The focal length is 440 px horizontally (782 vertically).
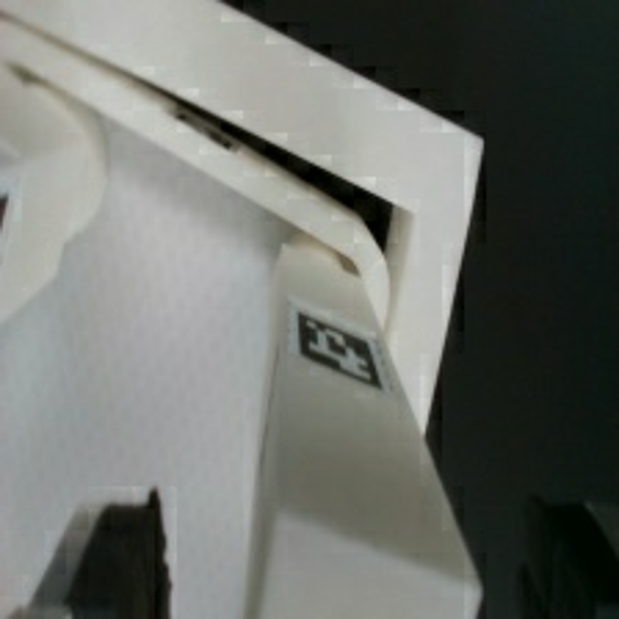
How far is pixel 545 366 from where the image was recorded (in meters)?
0.202

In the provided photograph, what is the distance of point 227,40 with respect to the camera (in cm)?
14.5

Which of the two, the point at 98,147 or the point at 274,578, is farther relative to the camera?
the point at 98,147

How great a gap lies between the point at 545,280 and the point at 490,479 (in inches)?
2.28

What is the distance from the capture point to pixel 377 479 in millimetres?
72

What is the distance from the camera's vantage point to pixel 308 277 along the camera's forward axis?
0.141m

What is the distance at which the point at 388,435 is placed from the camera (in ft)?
0.278

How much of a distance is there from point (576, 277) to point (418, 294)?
0.278 feet

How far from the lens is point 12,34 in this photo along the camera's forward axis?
0.472 ft

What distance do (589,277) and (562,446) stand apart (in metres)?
0.047

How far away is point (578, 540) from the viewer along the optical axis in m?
0.074

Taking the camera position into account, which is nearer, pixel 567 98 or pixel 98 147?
pixel 98 147

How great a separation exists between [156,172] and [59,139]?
45 mm

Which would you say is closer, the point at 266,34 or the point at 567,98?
the point at 266,34

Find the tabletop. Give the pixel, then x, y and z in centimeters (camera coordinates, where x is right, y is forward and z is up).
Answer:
[153, 332], at (-6.8, 18.5, -0.7)

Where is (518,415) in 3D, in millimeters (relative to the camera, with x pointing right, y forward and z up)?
(95, 205, -29)

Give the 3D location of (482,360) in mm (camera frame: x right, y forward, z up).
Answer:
(77, 199, -14)

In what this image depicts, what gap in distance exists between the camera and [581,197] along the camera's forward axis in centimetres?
19.1
